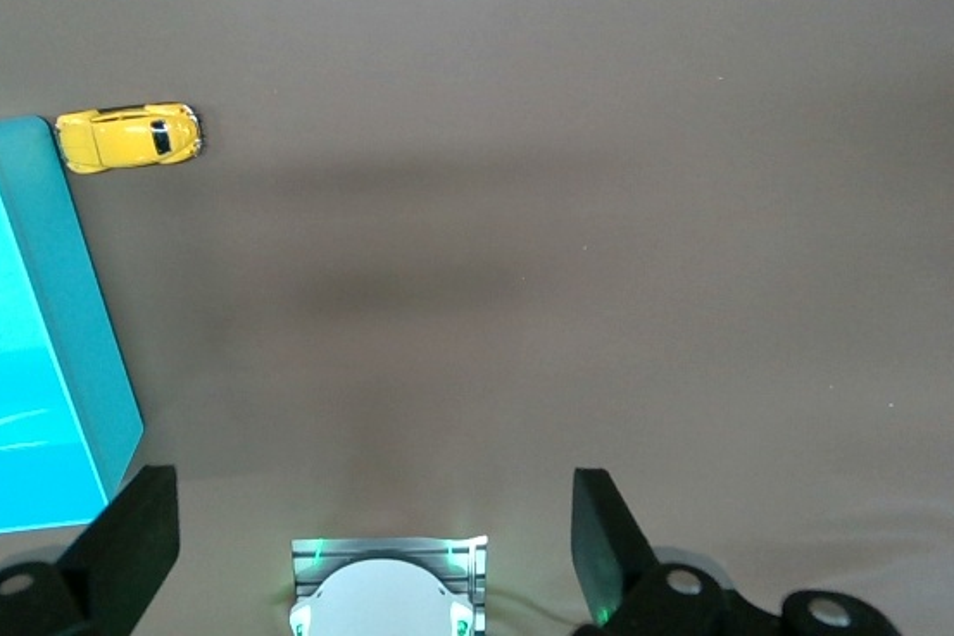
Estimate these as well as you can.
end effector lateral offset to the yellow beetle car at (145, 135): Left: 19.9 cm.
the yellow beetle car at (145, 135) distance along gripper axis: 35.1 cm.
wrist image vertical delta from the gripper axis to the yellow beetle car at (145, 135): Up: 10.4 cm.
